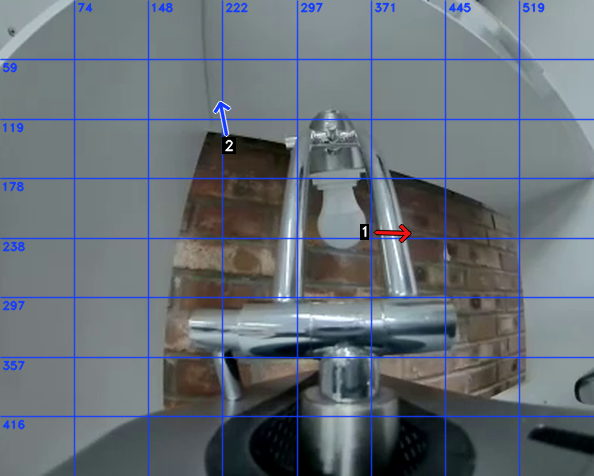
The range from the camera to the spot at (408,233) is 15.9 inches.
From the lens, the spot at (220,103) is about 10.3 inches away.
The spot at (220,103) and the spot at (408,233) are 15.2 inches apart.
